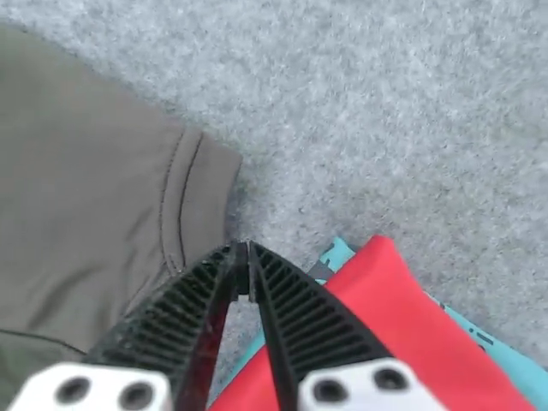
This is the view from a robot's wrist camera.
The camera is separated from pixel <358, 189> by 198 millimeters.
From where the picture was taken, pixel <186, 288> is about 106 millimeters away.
The teal shirt at <336, 253> lies at roughly 190 millimeters from the camera.
The teal shirt at <336, 253> and pixel <186, 288> are 101 millimeters apart.
